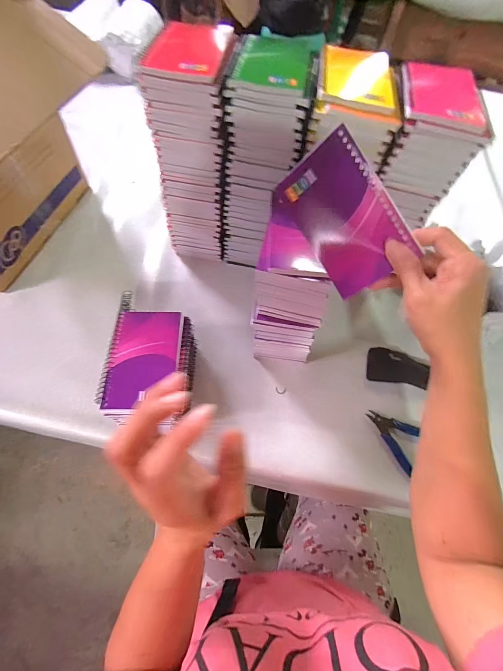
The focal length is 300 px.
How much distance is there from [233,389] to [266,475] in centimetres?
12.6

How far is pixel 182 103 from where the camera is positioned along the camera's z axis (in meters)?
0.34

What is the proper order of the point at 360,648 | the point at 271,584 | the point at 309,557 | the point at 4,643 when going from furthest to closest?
the point at 4,643 → the point at 309,557 → the point at 271,584 → the point at 360,648

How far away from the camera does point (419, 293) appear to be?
0.26 meters

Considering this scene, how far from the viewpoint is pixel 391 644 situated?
0.755 ft

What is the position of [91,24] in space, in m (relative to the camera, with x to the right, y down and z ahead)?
(-0.385, -0.750, 0.733)

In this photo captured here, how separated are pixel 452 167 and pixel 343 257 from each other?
0.20 meters

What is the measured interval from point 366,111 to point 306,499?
1.994 feet

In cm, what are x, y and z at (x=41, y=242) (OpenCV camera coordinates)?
(-36.6, -16.1, 52.9)

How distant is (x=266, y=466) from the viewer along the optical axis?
416 millimetres

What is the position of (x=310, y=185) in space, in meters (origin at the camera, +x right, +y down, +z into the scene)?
(0.056, -0.142, 0.288)

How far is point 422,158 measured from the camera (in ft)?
1.16

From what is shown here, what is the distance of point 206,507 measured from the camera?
192mm

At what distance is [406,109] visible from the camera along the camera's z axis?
33.0 centimetres

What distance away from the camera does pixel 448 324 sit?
255 millimetres

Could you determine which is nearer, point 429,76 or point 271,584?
point 429,76

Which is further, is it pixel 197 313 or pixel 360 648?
pixel 197 313

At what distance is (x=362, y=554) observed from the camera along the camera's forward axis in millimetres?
493

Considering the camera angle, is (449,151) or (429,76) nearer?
(449,151)

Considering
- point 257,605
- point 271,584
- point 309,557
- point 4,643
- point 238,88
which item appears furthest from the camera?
point 4,643

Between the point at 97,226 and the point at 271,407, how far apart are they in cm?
47.3

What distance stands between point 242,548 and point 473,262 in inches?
20.87

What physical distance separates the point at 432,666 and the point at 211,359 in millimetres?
372
